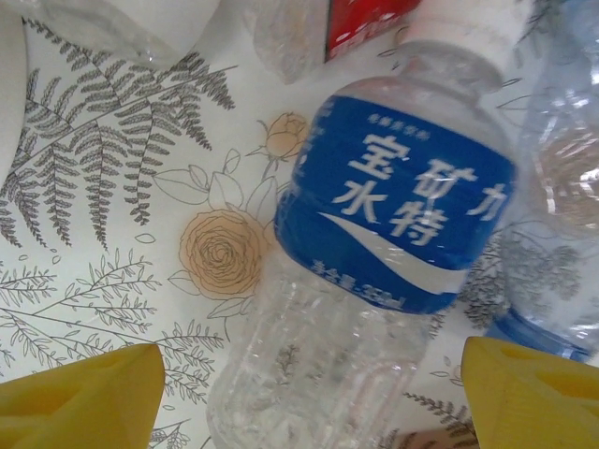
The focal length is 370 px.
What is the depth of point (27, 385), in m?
0.071
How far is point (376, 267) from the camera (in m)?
0.089
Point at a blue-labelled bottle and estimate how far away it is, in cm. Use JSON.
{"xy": [394, 201], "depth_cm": 8.6}
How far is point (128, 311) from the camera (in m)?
0.170
